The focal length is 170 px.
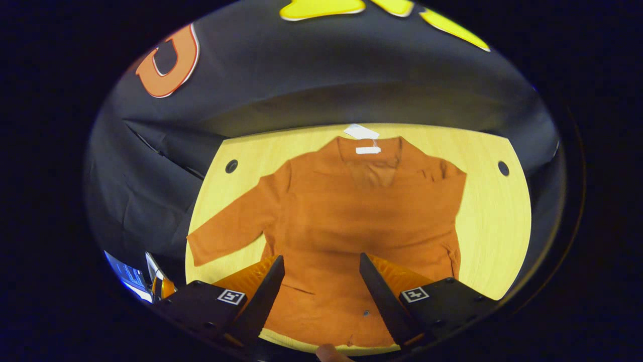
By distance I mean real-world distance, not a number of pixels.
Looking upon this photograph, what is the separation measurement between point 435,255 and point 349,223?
0.193 m

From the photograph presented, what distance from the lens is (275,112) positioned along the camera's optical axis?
0.367 metres

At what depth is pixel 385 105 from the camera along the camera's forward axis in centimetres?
31.5

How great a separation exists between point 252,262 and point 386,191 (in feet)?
1.150

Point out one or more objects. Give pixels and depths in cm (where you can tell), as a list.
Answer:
- shirt (362, 221): 29.1 cm
- white tag (368, 150): 36.7 cm
- sleeve (231, 227): 36.5 cm
- table (498, 221)

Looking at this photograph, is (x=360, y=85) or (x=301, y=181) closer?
(x=360, y=85)

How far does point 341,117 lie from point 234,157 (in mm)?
386

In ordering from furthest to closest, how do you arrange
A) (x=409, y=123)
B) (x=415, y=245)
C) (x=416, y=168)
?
(x=409, y=123), (x=416, y=168), (x=415, y=245)

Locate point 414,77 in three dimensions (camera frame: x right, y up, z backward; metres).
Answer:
(0.165, 0.220, -0.193)

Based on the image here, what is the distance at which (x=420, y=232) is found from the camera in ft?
0.814

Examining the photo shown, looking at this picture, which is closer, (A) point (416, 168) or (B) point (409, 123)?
(A) point (416, 168)

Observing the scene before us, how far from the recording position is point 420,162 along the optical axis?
1.010 ft

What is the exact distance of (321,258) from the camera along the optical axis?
0.280 metres

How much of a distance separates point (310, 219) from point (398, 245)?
0.181m

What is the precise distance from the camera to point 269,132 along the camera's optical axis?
50.7 cm

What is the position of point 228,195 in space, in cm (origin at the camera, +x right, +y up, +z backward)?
(-28.1, -3.5, -42.9)

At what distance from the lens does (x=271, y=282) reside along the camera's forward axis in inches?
3.78

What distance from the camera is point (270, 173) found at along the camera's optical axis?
0.424 metres
